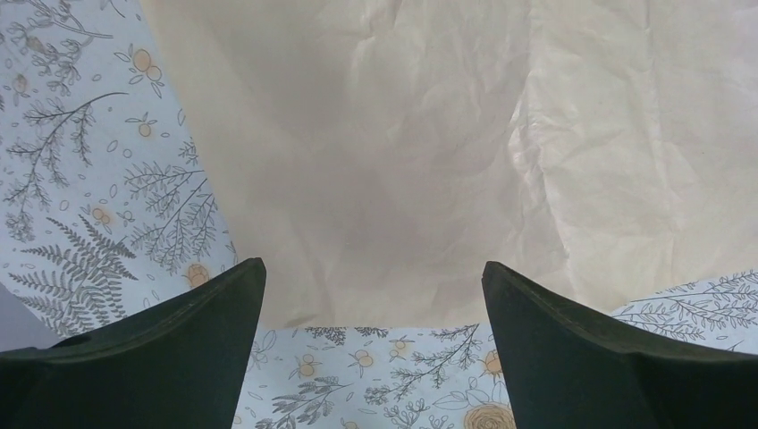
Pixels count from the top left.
Question: What's the spacing between the jaw tips and the paper at (435, 138) (cm)? Reply in plain English.
Answer: The fingertips are 10.2 centimetres from the paper at (435, 138).

